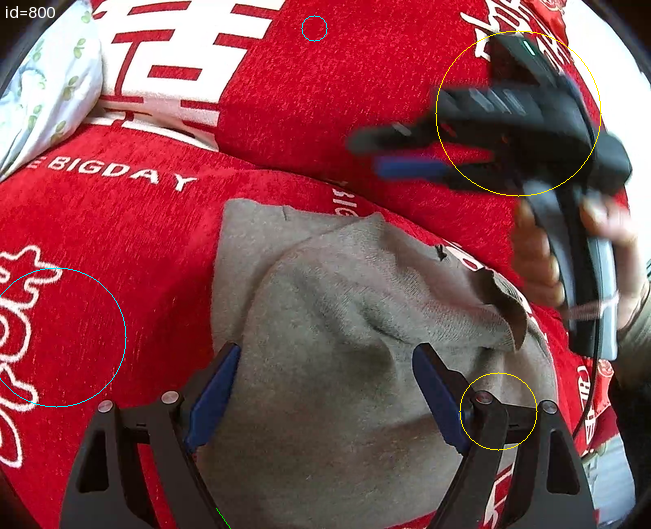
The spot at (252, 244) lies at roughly 0.184 m from the camera.
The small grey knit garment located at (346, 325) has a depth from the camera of 0.139 m.
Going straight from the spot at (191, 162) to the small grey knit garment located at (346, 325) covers 0.270 m.
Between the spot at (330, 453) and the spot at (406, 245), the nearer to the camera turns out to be the spot at (330, 453).
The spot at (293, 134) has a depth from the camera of 0.268 m.
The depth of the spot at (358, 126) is 0.258 m.
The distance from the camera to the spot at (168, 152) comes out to 0.238 m.
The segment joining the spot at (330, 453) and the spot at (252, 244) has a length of 0.151 m.
